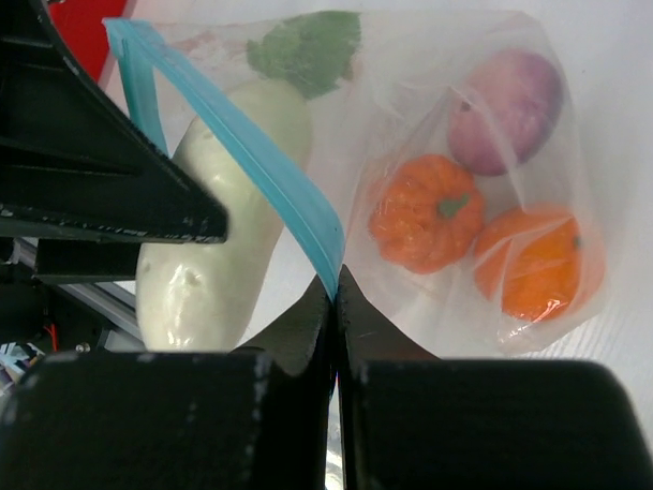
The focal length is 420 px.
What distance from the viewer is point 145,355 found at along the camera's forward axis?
36mm

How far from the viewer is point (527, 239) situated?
0.914 ft

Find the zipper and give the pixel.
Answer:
[242, 143]

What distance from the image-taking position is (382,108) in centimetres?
34.6

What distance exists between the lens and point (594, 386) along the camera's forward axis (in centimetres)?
3.3

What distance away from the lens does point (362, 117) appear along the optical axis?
0.353 m

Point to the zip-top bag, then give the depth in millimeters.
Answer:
(522, 110), 289 millimeters

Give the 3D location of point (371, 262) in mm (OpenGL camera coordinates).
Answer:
(37, -14, -341)

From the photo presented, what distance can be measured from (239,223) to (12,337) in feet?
1.357

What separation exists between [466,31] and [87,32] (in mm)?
358

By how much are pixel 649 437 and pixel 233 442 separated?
0.352 metres

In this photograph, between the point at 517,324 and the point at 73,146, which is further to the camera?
the point at 517,324

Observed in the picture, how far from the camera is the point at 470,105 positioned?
0.306 meters

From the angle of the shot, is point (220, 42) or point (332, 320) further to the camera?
point (220, 42)

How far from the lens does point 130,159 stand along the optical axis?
151 mm

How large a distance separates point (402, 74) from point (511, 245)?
0.537 ft

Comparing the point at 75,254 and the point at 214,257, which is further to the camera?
the point at 75,254

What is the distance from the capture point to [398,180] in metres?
0.307

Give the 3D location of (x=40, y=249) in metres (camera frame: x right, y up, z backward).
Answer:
(-0.129, -0.002, -0.190)
